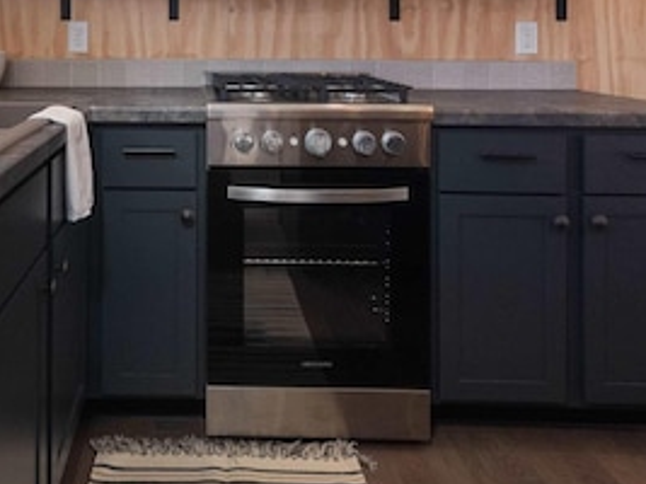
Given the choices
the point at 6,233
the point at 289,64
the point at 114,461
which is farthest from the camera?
the point at 289,64

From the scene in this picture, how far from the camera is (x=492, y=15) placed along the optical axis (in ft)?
9.19

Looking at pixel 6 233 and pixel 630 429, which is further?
pixel 630 429

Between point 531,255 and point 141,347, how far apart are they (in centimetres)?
109

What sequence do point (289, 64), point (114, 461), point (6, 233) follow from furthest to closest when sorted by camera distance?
point (289, 64) → point (114, 461) → point (6, 233)

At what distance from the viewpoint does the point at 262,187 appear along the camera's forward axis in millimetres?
2128

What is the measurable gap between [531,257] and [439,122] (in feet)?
1.47

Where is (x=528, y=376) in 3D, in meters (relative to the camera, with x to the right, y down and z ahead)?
(0.55, 0.35, 2.31)

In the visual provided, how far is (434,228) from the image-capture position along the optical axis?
2.22 metres

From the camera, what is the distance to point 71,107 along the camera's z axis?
6.46 feet

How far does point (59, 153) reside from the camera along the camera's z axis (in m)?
1.70

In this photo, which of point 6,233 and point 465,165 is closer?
point 6,233

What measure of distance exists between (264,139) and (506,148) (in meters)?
0.66

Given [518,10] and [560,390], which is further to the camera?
[518,10]

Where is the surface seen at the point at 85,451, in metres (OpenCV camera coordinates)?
(-0.62, 0.53, 2.16)

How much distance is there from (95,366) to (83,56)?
113cm

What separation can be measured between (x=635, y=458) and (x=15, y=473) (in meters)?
1.62

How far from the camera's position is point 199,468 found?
211cm

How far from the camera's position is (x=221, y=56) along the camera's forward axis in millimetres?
2753

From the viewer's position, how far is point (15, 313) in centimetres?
131

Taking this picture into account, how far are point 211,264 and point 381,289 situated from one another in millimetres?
464

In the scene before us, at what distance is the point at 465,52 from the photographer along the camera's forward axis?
2821mm

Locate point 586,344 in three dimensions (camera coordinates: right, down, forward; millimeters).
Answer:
(710, 263, 2301)
